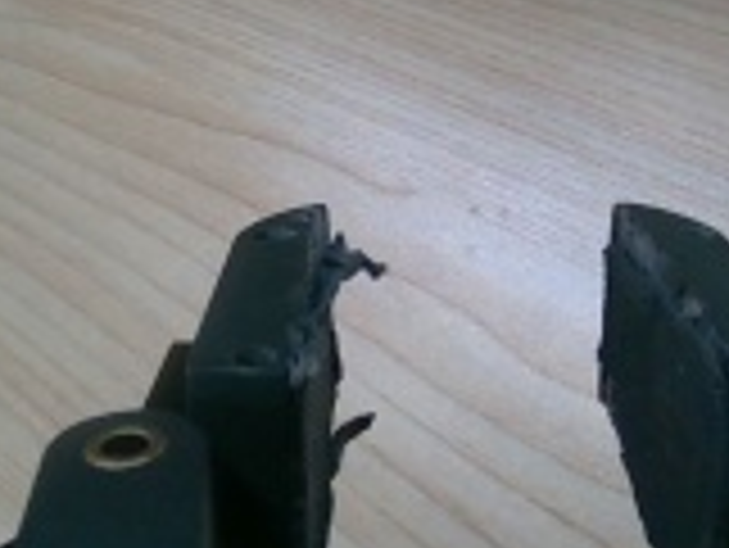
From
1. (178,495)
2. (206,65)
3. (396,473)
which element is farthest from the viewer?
(206,65)

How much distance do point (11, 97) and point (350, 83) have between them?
0.094 metres

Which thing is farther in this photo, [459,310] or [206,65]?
[206,65]

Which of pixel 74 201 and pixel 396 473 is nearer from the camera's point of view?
pixel 396 473

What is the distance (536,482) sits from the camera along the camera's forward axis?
161 mm

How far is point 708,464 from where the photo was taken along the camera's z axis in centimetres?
7.7

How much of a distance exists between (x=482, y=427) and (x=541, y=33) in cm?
7.7

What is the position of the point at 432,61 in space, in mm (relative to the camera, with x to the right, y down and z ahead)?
(14, -43, 197)

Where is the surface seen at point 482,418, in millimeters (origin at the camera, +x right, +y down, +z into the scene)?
(20, 25, 168)

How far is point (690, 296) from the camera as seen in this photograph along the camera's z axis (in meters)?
0.080

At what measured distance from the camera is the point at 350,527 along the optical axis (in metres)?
0.171

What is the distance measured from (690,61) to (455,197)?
0.161ft

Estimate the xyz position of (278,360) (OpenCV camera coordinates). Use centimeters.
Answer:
(-0.7, 0.7, 7.7)

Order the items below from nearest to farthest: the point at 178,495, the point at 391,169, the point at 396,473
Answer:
the point at 178,495, the point at 396,473, the point at 391,169

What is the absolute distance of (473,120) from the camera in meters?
0.189

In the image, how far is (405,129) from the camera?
19.4 cm

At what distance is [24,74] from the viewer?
0.804 ft

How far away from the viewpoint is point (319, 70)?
208mm

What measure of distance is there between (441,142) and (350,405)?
5.3 cm

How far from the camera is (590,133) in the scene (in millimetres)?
178
